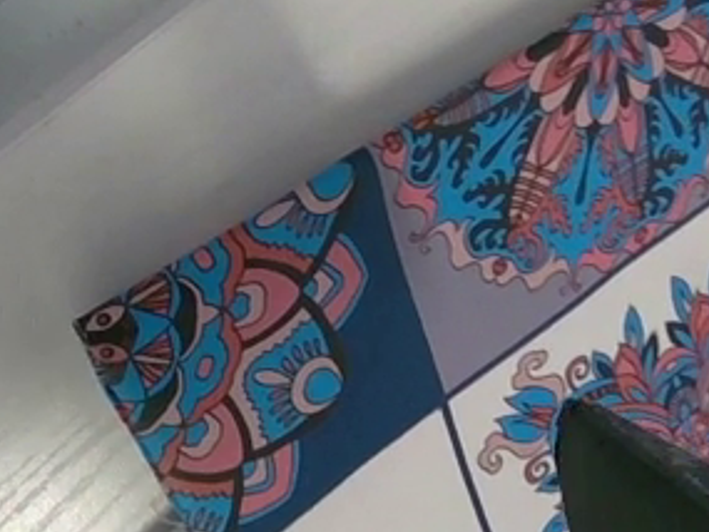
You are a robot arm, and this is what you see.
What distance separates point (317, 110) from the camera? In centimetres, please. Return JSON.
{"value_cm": 17.2}
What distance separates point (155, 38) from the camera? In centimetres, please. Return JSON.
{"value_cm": 15.6}
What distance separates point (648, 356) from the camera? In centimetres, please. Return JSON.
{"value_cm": 22.4}
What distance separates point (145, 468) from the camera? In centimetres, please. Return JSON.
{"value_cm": 17.0}
